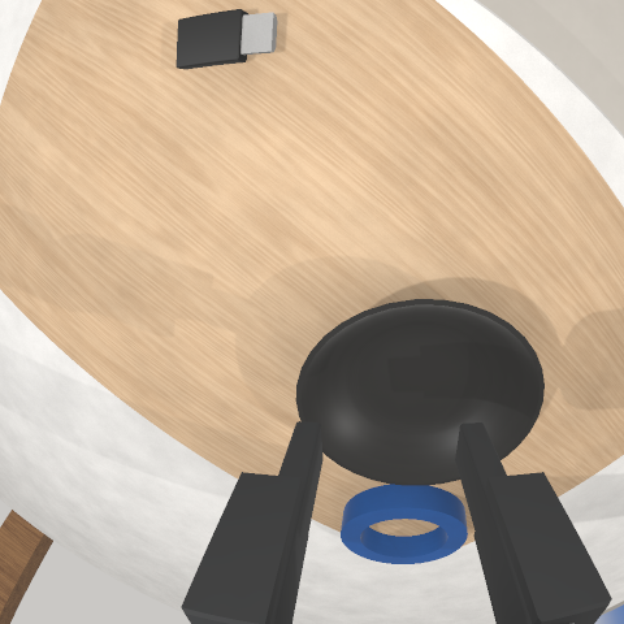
What is the lateral distance, with direction, from the gripper tips to the plug? (in inches) No need to be exact. Return JSON. Use signs: + is right. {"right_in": -3}
How much should the end effector move right or left, up or down, and forward or back to get to the roll of tape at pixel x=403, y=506? (in inches) No need to be exact. Return JSON. Use signs: + is right and up and forward. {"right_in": 1, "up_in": -4, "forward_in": 3}
Which is closer to the gripper's jaws: the bowl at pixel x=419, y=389, or the spot at pixel x=497, y=159? Return JSON. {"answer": "bowl"}
the 3d offset from hand to the spot at pixel x=557, y=295 in hand frame
(in inches) No need to be exact. Return JSON. Count right and up and forward as positive. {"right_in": 4, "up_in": 2, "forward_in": 2}
Up or down, going by the wrist camera, to point the end effector at the plug? Return JSON. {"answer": "up"}
what's the in-plane offset to the spot at pixel x=235, y=325 from the tool tip's line
(in inches) No need to be exact. Return JSON. Count right and up as positive. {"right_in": -4, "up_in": 1}
